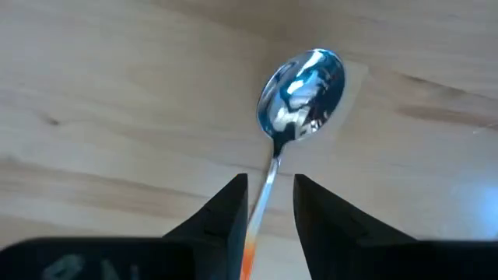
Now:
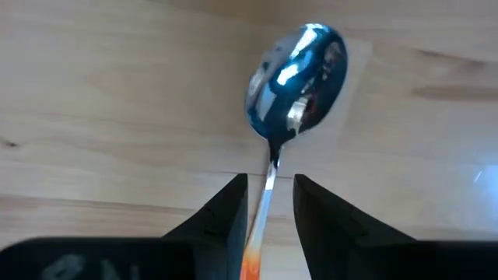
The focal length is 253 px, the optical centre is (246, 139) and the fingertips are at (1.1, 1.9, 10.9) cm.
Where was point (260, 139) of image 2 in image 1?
[266, 137]
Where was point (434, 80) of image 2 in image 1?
[419, 102]
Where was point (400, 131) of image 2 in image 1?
[387, 143]
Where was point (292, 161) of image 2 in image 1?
[292, 159]
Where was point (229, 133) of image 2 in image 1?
[239, 130]
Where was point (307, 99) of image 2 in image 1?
[310, 108]
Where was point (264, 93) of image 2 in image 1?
[275, 99]
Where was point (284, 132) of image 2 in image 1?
[287, 134]
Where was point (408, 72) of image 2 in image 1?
[397, 93]
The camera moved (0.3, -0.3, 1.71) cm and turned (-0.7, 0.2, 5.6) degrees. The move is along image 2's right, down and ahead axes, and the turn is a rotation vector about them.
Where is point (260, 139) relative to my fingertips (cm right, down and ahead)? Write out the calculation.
In image 1: (266, 137)
Lens distortion: small
Corrected for the turn = (266, 137) rotated by (0.7, -0.2, -5.6) degrees = (265, 132)
Disparity in y = 132 − 139 = -7 px, too small to triangulate
Depth by eye ≈ 11.0 cm
Right of the camera = (x − centre x) × depth ÷ focal length = (260 − 246) × 11.0 ÷ 253 = 0.6 cm
Down from the camera = (y − centre y) × depth ÷ focal length = (139 − 139) × 11.0 ÷ 253 = 0.0 cm
From the fingertips = (right, down, depth) − fingertips = (0.6, 0.0, 11.0) − (1.1, 1.9, 10.9) = (-0.5, -1.9, 0.1) cm
Between the fingers? maybe
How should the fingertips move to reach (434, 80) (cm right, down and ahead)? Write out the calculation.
In image 1: (419, 102)
Lens distortion: small
Corrected for the turn = (419, 102) rotated by (0.7, -0.2, -5.6) degrees = (414, 82)
Disparity in x = 414 − 434 = -20 px
Pixels from centre = 414 − 246 = 168 px
Depth = (focal length × move right − pixels from centre × move ahead) ÷ disparity = (253 × 0.3 − 168 × 1.71) ÷ (-20) = (75.9 − 287.28) ÷ (-20) = -211.38 ÷ (-20) = 10.6 cm
Right of the camera = (x − centre x) × depth ÷ focal length = (434 − 246) × 10.6 ÷ 253 = 7.9 cm
Down from the camera = (y − centre y) × depth ÷ focal length = (80 − 139) × 10.6 ÷ 253 = -2.5 cm
From the fingertips = (right, down, depth) − fingertips = (7.9, -2.5, 10.6) − (1.1, 1.9, 10.9) = (6.8, -4.4, -0.3) cm
Between the fingers? no
